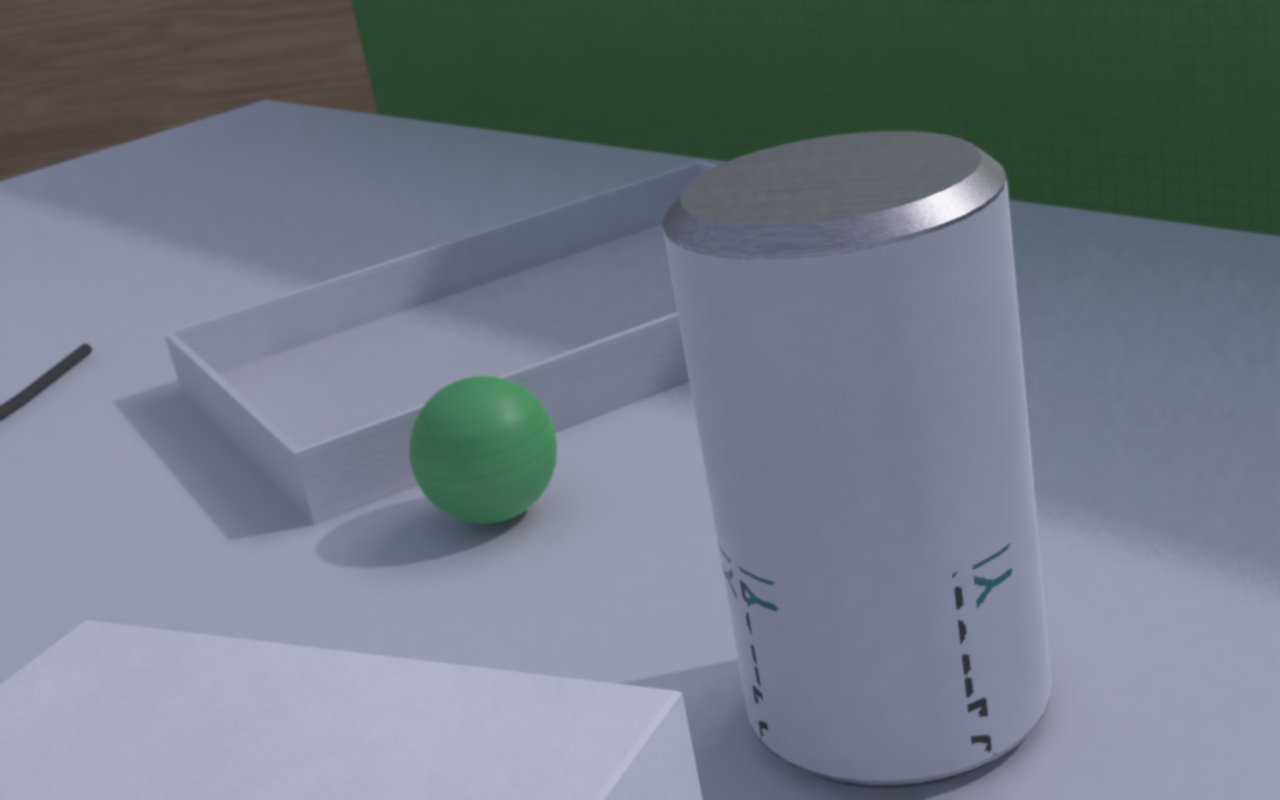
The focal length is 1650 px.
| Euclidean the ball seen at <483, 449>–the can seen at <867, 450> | 17.7cm |
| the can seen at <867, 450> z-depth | 30.4cm |
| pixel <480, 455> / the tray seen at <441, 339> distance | 17.9cm |
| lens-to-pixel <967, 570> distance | 31.7cm |
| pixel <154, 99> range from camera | 405.1cm |
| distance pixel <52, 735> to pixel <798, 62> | 67.5cm |
